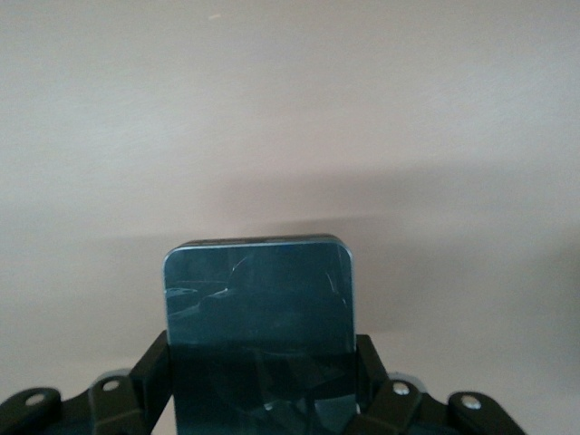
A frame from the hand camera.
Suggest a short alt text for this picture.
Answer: Dark glossy phone-like object between black gripper jaws
Guess how far the spot at 82,212 is from the lens. [inches] Roughly is fine.
Answer: Around 9 inches.
What depth does the camera see the black glossy phone at 258,304 at (inches)? Roughly is fine.
Answer: Around 5 inches.
What's the extra depth of the spot at 521,342 beyond the spot at 35,95 (inches)? Roughly is fine.
Answer: My estimate is 2 inches.
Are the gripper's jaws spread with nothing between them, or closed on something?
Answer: The jaws look closed on a dark, glossy object with rounded corners.
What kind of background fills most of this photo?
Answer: A plain, pale grey surface
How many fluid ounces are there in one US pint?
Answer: One US pint contains 16 US fluid ounces.
